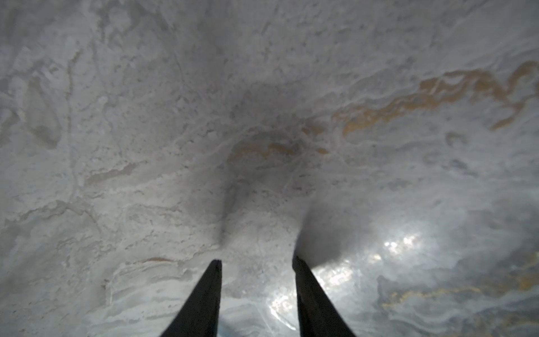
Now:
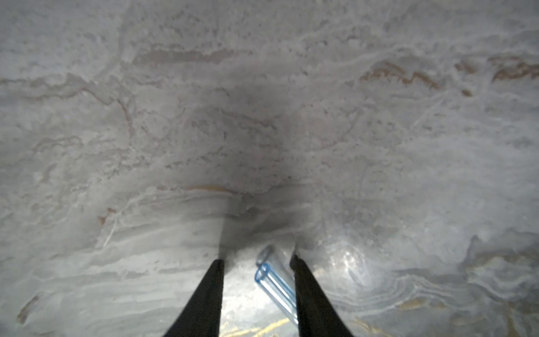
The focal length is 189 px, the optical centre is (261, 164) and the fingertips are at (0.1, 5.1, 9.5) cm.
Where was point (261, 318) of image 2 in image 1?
out of view
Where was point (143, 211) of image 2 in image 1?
[123, 279]
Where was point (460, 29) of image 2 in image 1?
[295, 98]
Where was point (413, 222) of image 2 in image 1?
[315, 269]
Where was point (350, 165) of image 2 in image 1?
[244, 230]
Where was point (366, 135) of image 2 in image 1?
[248, 204]
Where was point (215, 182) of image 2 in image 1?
[157, 255]
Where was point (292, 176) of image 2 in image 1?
[205, 244]
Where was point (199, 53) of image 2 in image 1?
[116, 170]
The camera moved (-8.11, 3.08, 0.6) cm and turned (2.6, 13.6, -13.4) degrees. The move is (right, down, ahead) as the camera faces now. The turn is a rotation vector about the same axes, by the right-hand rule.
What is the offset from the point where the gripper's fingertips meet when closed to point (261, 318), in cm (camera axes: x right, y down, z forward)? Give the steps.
Match in image 1: out of view, so can't triangulate
Depth by eye ~ 10.2 cm
Right of the camera ~ 0.0 cm
Down from the camera ~ 7.8 cm
Offset = (right, down, depth) - fingertips = (0.0, 7.8, 10.2) - (0.1, 5.1, 9.5) = (-0.1, 2.7, 0.7) cm
Between the fingers? no
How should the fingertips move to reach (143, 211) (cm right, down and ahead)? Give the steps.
Match in image 1: (123, 279)
Lens distortion: small
Without the rotation = (123, 279) rotated by (-2.6, -13.6, 13.4) degrees = (-3, 273)
Parallax in x = -3 - 143 = -146 px
Pixels from centre = -3 - 261 = -264 px
Depth = (focal length * move right - pixels from centre * move ahead) / parallax = (189 * (-8.11) - (-264) * 0.6) / (-146) = (-1532.79 - (-158.4)) / (-146) = -1374.39 / (-146) = 9.4 cm
Right of the camera = (x - centre x) * depth / focal length = (143 - 261) * 9.4 / 189 = -5.9 cm
Down from the camera = (y - centre y) * depth / focal length = (211 - 164) * 9.4 / 189 = 2.3 cm
Offset = (right, down, depth) - fingertips = (-5.9, 2.3, 9.4) - (0.1, 5.1, 9.5) = (-6.0, -2.8, -0.1) cm
Between the fingers? no
